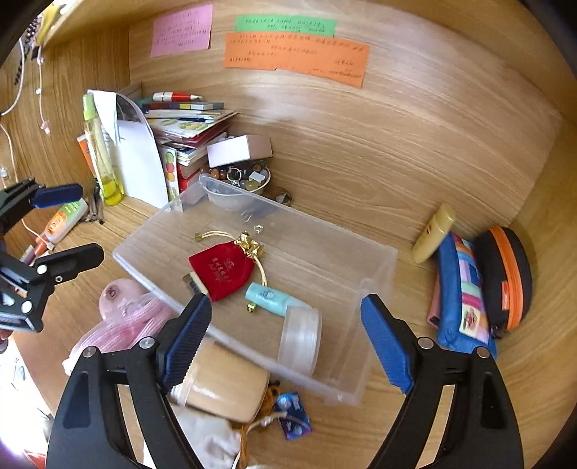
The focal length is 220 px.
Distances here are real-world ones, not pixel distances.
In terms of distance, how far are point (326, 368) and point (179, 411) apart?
0.488 feet

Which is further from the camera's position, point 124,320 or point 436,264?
point 436,264

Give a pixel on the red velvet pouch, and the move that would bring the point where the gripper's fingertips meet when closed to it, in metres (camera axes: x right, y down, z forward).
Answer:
(224, 269), offset (-0.075, -0.001, 0.132)

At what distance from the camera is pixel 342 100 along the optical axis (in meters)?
0.25

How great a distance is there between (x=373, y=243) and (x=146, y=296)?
0.23m

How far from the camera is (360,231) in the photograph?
0.35 m

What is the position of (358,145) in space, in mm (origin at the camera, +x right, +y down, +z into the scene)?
(103, -132, 284)

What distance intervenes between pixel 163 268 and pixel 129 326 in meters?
0.13

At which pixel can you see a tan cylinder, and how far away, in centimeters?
(224, 386), 13.3 centimeters

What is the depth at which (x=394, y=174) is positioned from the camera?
0.29 m

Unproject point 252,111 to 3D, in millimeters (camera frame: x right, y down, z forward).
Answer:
(-50, -198, 302)

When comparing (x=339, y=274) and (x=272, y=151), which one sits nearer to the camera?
(x=339, y=274)

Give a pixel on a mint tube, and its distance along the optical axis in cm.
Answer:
[269,298], 23.0 cm

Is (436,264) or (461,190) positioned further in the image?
(436,264)

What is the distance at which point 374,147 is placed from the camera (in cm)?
27.5

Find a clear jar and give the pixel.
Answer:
(301,339)

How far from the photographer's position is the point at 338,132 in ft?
0.92

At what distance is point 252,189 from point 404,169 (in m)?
0.22

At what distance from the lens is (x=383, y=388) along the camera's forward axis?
18.6 cm

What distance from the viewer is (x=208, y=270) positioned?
0.26 m

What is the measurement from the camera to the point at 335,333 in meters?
0.23
